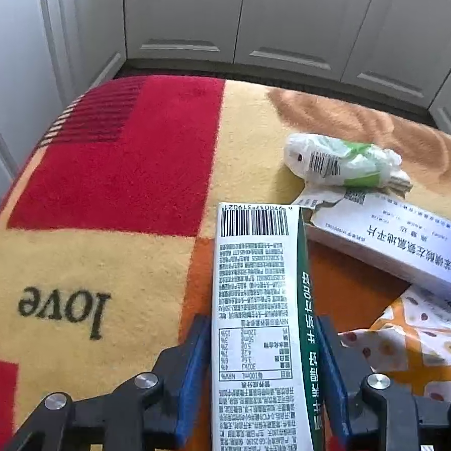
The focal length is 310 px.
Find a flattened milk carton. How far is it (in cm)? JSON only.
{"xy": [261, 349], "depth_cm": 10.1}
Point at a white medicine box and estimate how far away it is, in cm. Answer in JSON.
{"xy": [404, 249], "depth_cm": 15.7}
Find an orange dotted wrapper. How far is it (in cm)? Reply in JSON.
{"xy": [432, 354], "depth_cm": 11.2}
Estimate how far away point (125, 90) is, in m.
0.23
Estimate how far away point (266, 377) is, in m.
0.10
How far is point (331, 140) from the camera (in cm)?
18.6
